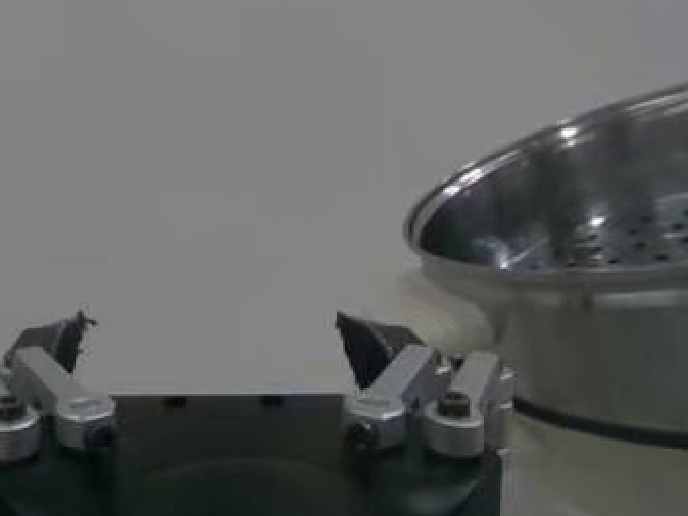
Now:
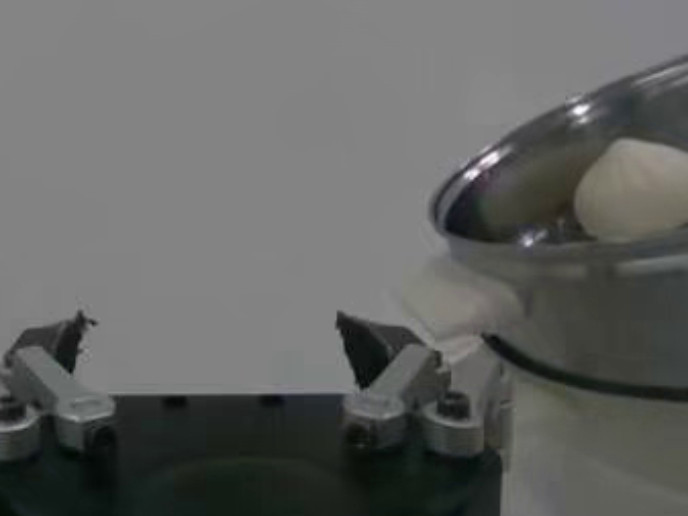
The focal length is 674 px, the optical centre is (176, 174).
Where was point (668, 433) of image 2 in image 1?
[634, 476]
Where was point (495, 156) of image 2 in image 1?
[477, 173]
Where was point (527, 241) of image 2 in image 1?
[504, 264]
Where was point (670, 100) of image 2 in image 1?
[660, 130]
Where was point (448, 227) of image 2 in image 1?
[422, 243]
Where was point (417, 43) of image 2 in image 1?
[409, 53]
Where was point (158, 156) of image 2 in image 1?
[135, 146]
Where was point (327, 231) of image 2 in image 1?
[302, 237]
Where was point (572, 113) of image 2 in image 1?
[560, 135]
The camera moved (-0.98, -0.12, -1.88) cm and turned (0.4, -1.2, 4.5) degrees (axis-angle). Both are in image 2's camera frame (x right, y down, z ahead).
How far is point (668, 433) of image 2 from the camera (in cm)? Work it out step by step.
In image 1: (634, 476)
Lens distortion: too large to triangulate
Depth by eye ≈ 28.7 cm
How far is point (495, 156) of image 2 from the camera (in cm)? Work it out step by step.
In image 1: (477, 173)
Lens distortion: small
Corrected for the turn = (477, 173) rotated by (-0.4, 1.2, -4.5) degrees = (493, 153)
Disparity in y = 153 - 156 = -3 px, too small to triangulate
Depth by eye ≈ 46.0 cm
